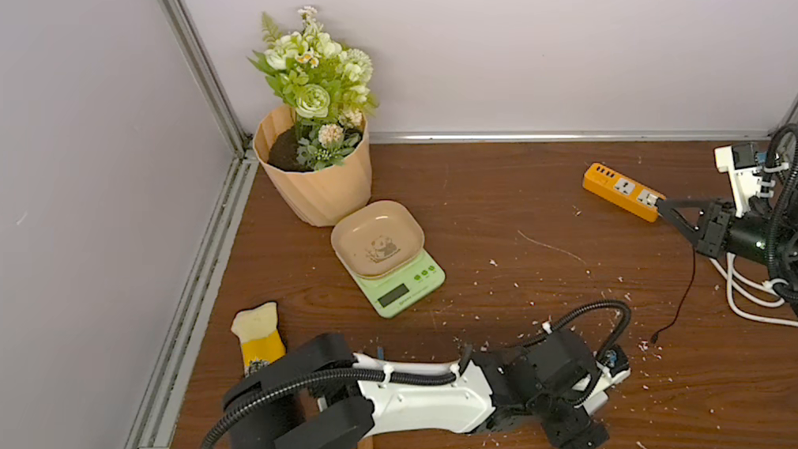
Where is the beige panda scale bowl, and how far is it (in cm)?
(378, 237), 102.8 cm
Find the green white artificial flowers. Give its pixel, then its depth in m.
(326, 85), 0.940 m
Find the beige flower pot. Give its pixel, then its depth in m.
(341, 194), 0.992 m
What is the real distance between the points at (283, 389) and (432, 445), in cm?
47.1
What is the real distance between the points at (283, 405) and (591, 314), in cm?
35.2
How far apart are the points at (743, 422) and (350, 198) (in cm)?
72.1
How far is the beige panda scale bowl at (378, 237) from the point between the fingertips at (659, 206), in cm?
49.4
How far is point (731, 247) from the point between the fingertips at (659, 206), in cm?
11.1
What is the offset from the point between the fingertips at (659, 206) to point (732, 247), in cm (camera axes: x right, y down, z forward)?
6.8, 4.8, -7.4
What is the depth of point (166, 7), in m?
0.985
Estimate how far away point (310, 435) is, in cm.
45.2
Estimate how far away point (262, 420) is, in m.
0.468
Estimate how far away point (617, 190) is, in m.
1.110
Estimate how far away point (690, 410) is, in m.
0.873
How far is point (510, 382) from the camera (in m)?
0.656
